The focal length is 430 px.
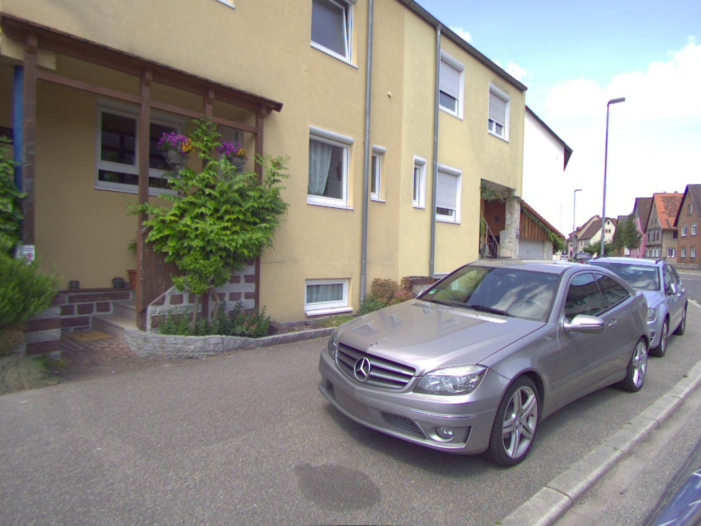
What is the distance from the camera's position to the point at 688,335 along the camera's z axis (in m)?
8.30

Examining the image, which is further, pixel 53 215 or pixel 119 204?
pixel 119 204

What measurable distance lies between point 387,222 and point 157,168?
4.66m

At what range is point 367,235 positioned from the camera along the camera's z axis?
903cm

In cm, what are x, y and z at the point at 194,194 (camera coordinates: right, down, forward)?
(-215, -91, 602)

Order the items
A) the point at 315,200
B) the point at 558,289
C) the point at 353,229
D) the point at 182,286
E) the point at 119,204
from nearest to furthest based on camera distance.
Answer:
the point at 558,289, the point at 182,286, the point at 119,204, the point at 315,200, the point at 353,229

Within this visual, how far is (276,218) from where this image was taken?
23.9 feet

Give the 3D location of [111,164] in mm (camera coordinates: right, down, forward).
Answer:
(-3757, -1492, 6897)

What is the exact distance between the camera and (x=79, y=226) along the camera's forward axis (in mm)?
6499

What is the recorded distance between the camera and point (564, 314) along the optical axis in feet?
13.1

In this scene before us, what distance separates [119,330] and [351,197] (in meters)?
4.74

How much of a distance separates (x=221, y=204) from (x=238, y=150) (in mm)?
932

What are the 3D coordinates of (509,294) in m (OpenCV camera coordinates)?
(1.90, 0.36, 5.18)

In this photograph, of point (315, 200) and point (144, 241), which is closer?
point (144, 241)

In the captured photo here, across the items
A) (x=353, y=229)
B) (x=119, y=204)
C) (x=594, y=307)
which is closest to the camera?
(x=594, y=307)

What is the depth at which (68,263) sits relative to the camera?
6.40 meters

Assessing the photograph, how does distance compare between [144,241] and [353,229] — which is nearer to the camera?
[144,241]

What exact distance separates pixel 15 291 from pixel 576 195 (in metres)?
49.4

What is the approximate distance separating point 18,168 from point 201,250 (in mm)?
2151

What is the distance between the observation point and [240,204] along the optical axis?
246 inches

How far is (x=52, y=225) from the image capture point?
6.25 meters

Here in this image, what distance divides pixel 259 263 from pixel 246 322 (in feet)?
4.38

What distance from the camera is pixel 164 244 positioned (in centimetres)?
574
